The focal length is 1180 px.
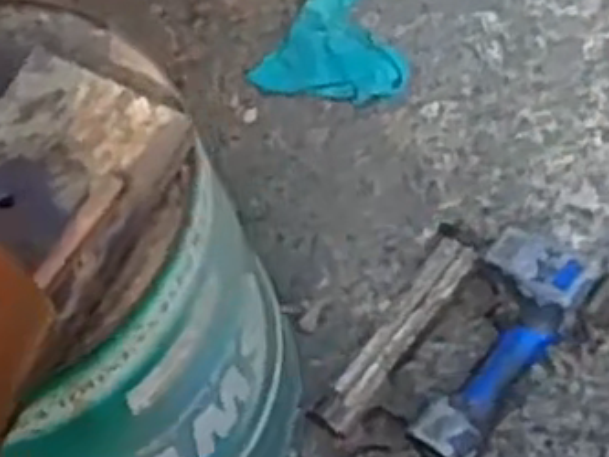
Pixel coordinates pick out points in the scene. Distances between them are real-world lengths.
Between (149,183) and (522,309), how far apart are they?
1.353 ft

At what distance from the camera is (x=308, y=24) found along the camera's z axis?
117.4 cm

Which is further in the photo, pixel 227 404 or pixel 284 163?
pixel 284 163

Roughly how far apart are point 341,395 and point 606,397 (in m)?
0.22

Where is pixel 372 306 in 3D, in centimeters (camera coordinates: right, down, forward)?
(5.9, 6.7, 103.0)

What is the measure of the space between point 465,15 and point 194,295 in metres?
0.58

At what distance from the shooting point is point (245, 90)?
1.17 meters

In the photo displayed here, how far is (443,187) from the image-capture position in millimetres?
1081

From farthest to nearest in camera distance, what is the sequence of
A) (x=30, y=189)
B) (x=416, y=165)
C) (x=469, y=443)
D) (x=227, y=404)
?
(x=416, y=165), (x=469, y=443), (x=227, y=404), (x=30, y=189)

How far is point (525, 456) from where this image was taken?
3.119 feet

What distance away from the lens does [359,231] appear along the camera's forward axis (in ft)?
3.52

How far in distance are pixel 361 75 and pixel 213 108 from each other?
0.15m

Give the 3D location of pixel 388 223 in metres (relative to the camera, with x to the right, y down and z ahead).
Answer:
(0.077, -0.004, 1.075)

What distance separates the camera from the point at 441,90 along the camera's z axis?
44.21 inches

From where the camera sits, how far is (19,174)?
668 mm

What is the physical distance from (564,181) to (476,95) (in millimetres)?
123

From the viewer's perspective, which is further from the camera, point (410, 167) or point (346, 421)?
point (410, 167)

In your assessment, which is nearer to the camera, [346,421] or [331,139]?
[346,421]

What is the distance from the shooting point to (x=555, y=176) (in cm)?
106.7

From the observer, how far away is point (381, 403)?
0.97m

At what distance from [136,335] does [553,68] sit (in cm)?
61.1

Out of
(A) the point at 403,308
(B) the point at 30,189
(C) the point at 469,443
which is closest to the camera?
(B) the point at 30,189

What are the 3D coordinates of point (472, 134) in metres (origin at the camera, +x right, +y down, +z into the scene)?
(0.157, -0.088, 1.096)
